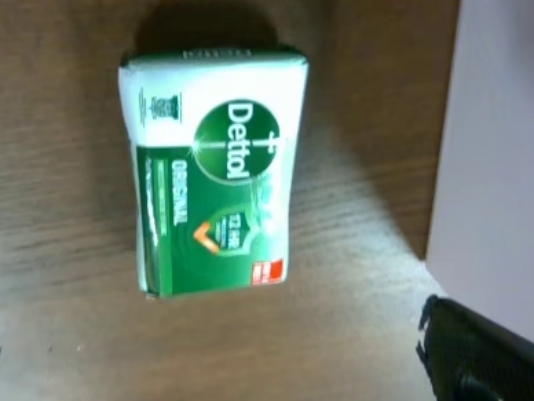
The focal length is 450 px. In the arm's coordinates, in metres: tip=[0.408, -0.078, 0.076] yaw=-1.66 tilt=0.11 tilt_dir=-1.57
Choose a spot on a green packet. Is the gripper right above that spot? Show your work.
Green packet: at (209, 101)
Where the gripper would land: (192, 195)
Error right in the image ~ 0.005 m
Error up in the image ~ 0.032 m
Image right, in the arm's axes = (cos(yaw), sin(yaw)) = (cos(-1.66), sin(-1.66)) = (-0.089, -0.996)
Image up, in the arm's axes = (-sin(yaw), cos(yaw)) = (0.996, -0.089)
Move = error right * image right + error up * image up = 0.005 * (-0.089, -0.996) + 0.032 * (0.996, -0.089) = (0.031, -0.008) m
New position = tip + move = (0.408, -0.078) + (0.031, -0.008) = (0.439, -0.086) m
Length of the move = sqrt(0.031**2 + (-0.008)**2) = 0.032 m
Lined up (within 0.02 m)? 0.032 >= 0.02, so no
